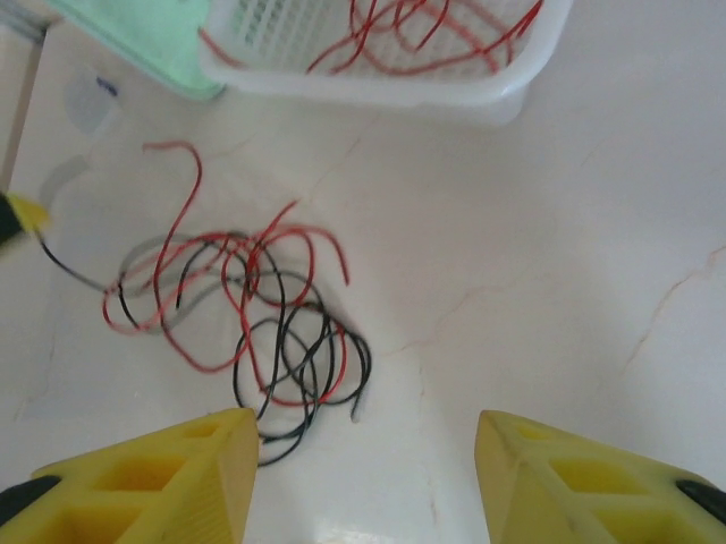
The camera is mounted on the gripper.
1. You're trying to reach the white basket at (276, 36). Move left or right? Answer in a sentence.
To bring the tool in line with the white basket at (276, 36), nudge it left.
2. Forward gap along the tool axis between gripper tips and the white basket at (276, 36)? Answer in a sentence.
The axial distance from the jaws to the white basket at (276, 36) is 354 millimeters.
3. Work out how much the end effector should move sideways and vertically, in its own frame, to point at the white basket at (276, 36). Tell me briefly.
Go 76 millimeters left and 82 millimeters up.
